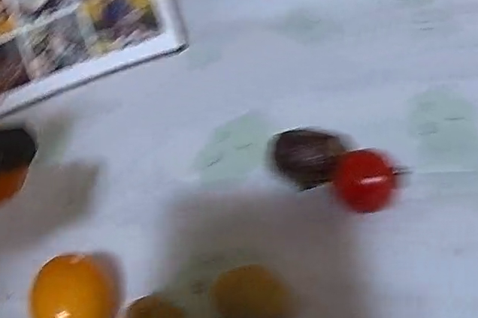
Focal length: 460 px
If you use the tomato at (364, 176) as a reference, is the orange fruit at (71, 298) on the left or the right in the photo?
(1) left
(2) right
1

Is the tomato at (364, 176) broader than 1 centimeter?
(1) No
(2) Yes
2

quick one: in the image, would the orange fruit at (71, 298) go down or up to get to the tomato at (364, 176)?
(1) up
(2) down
1

